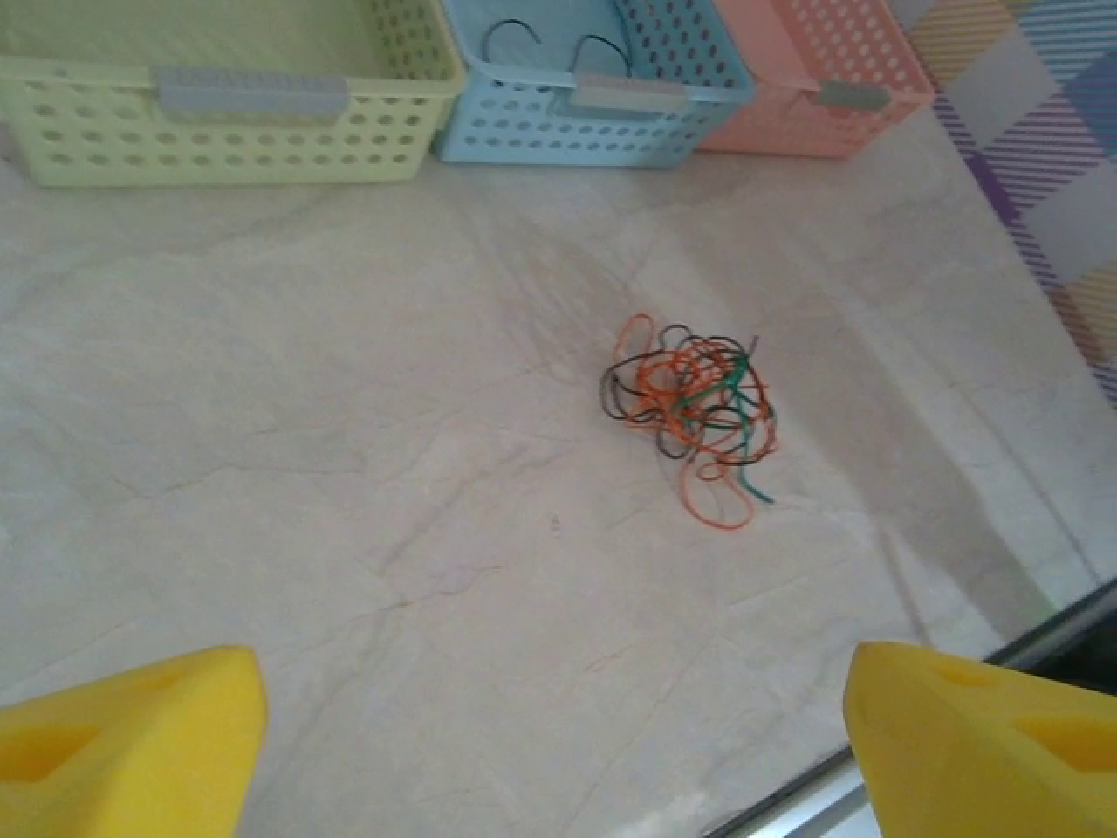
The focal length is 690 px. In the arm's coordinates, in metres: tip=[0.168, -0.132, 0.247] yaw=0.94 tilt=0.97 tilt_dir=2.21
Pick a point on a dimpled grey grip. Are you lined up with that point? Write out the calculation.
Dimpled grey grip: pixel (187, 88)
Spot straight below the gripper: (333, 731)
Error right in the image: about -0.101 m
Error up in the image: about 0.240 m
Image right, in the arm's axes = (cos(yaw), sin(yaw)) = (cos(0.94), sin(0.94)) = (0.590, 0.808)
Image up, in the arm's axes = (-sin(yaw), cos(yaw)) = (-0.808, 0.590)
Move = error right * image right + error up * image up = -0.101 * (0.590, 0.808) + 0.240 * (-0.808, 0.590) = (-0.254, 0.060) m
New position = tip + move = (0.168, -0.132) + (-0.254, 0.060) = (-0.086, -0.072) m
Distance to move = sqrt((-0.254)^2 + 0.060^2) = 0.261 m
Lined up (within 0.02 m)? 0.261 >= 0.02, so no
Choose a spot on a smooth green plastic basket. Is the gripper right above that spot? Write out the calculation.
Smooth green plastic basket: pixel (123, 91)
Spot straight below the gripper: (333, 731)
Error right in the image: about -0.124 m
Error up in the image: about 0.236 m
Image right, in the arm's axes = (cos(yaw), sin(yaw)) = (cos(0.94), sin(0.94)) = (0.590, 0.808)
Image up, in the arm's axes = (-sin(yaw), cos(yaw)) = (-0.808, 0.590)
Move = error right * image right + error up * image up = -0.124 * (0.590, 0.808) + 0.236 * (-0.808, 0.590) = (-0.264, 0.039) m
New position = tip + move = (0.168, -0.132) + (-0.264, 0.039) = (-0.096, -0.093) m
Distance to move = sqrt((-0.264)^2 + 0.039^2) = 0.267 m
Lined up (within 0.02 m)? 0.267 >= 0.02, so no
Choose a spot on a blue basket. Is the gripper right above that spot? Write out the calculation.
Blue basket: pixel (580, 82)
Spot straight below the gripper: (333, 731)
Error right in the image: about 0.079 m
Error up in the image: about 0.325 m
Image right, in the arm's axes = (cos(yaw), sin(yaw)) = (cos(0.94), sin(0.94)) = (0.590, 0.808)
Image up, in the arm's axes = (-sin(yaw), cos(yaw)) = (-0.808, 0.590)
Move = error right * image right + error up * image up = 0.079 * (0.590, 0.808) + 0.325 * (-0.808, 0.590) = (-0.216, 0.256) m
New position = tip + move = (0.168, -0.132) + (-0.216, 0.256) = (-0.048, 0.124) m
Distance to move = sqrt((-0.216)^2 + 0.256^2) = 0.335 m
Lined up (within 0.02 m)? 0.335 >= 0.02, so no
